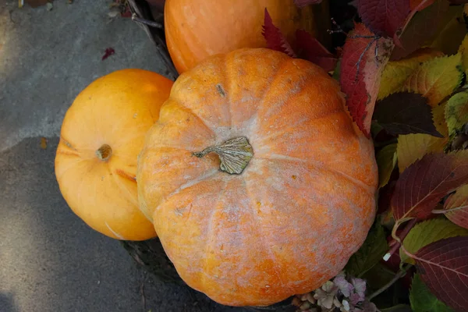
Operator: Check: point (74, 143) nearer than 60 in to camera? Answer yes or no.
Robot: Yes.
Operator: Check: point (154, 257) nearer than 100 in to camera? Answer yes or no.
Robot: Yes.
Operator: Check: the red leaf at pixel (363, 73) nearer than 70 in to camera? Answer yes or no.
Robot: Yes.
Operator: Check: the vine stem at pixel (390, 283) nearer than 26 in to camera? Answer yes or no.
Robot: No.
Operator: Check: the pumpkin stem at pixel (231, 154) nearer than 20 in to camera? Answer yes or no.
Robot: No.
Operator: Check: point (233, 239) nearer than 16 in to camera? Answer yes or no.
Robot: No.
